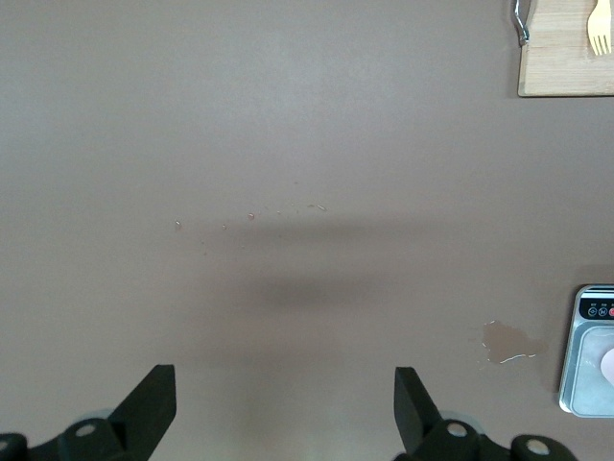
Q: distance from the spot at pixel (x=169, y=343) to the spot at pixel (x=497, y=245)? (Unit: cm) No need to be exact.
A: 50 cm.
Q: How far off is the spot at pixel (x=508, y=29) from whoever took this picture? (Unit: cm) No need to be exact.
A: 45 cm.
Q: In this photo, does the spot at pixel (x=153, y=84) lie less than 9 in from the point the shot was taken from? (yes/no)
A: No.
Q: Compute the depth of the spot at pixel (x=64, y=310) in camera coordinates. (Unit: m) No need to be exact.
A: 0.55 m.
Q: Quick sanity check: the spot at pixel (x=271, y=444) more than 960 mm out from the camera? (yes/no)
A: No.
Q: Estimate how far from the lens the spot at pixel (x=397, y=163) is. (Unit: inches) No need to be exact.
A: 19 in.
